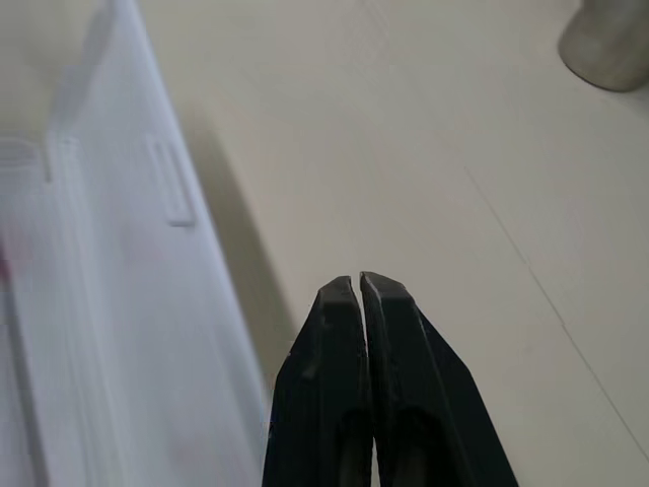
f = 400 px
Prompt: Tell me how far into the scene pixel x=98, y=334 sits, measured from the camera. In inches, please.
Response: Roughly 6.5 inches.

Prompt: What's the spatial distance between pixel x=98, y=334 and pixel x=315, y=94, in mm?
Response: It comes to 178 millimeters.

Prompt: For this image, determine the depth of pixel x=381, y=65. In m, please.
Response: The camera is 0.268 meters from pixel x=381, y=65.

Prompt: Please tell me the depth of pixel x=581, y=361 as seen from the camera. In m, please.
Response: Close to 0.198 meters.

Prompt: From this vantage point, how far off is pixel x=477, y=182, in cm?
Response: Depth: 23.7 centimeters.

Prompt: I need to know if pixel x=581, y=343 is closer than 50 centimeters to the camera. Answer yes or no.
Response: yes

